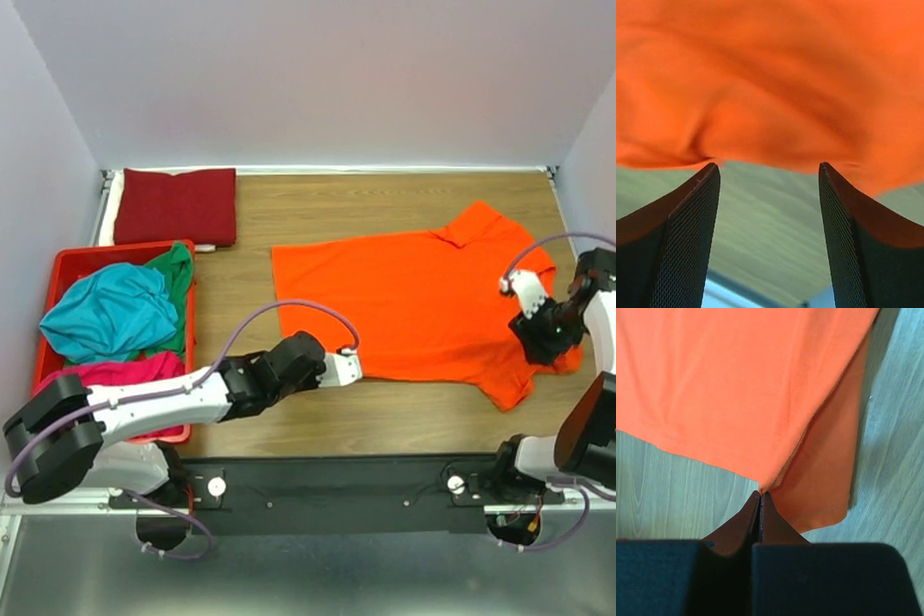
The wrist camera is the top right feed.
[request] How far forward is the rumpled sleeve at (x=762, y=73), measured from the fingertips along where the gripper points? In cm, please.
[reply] 7.9 centimeters ahead.
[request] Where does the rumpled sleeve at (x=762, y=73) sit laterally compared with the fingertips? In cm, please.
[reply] Close to 0.5 centimeters to the left.
